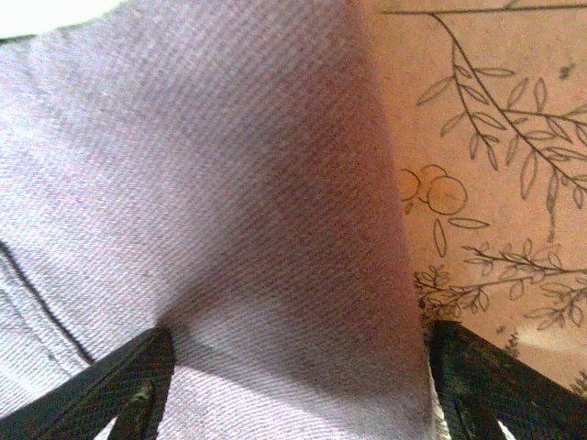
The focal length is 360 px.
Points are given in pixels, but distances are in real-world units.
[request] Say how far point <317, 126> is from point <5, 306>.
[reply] About 11.9 centimetres, straight-line.
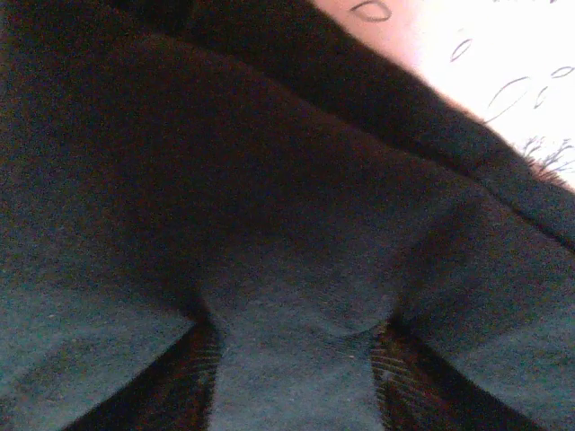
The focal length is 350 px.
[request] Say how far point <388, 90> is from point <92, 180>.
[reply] About 6.6 centimetres, straight-line.
